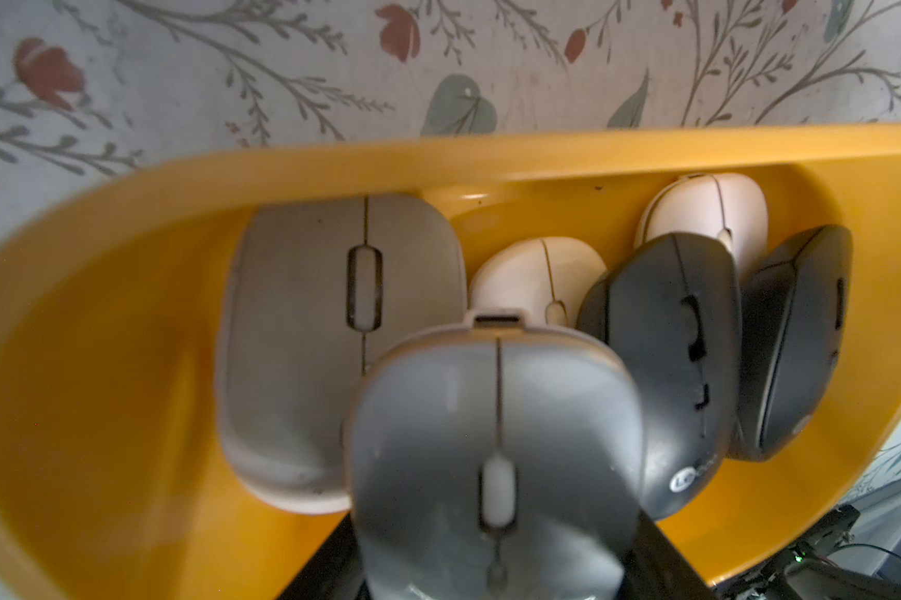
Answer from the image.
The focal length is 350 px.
After turning the printed photo 360 degrees, which side of the grey mouse at 371,276 is the black mouse at 796,291 on, right or left? Answer: Right.
If the picture were rotated 90 degrees to the left, would the black mouse at 796,291 sit below or above the grey mouse at 371,276? Answer: Above.
